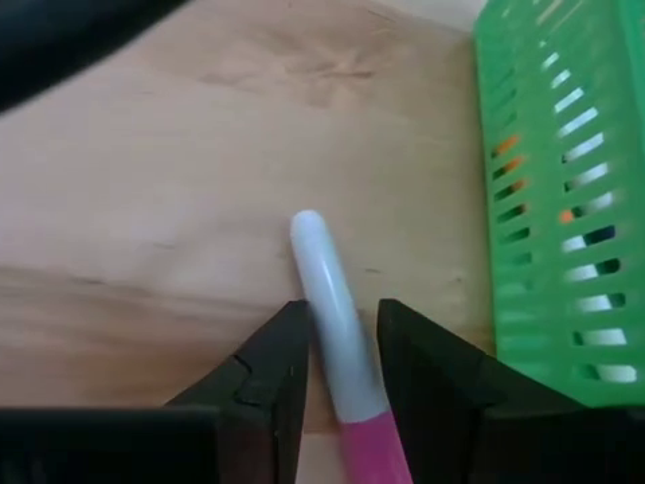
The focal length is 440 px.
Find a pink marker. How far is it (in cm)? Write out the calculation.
Position in the image: (374, 455)
Opposite edges: (322, 357), (369, 344)
Size in pixels = sqrt((369 - 322)^2 + (357 - 344)^2) = 49 px
Actual size: about 1.2 cm
Distance = focal length * actual size / size in pixels = 440 * 1.2 / 49 = 10.8 cm
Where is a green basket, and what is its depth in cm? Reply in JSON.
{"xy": [609, 331], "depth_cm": 8.9}
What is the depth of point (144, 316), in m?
0.10
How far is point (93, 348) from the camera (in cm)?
9.2
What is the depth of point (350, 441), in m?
0.10
